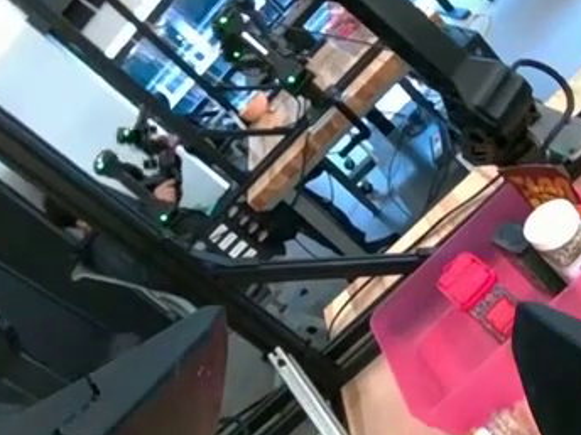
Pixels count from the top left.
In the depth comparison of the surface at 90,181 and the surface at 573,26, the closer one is the surface at 90,181.
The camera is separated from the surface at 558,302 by 43 centimeters.
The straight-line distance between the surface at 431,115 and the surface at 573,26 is 81 centimeters.
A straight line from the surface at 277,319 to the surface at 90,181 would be 26 centimeters long.
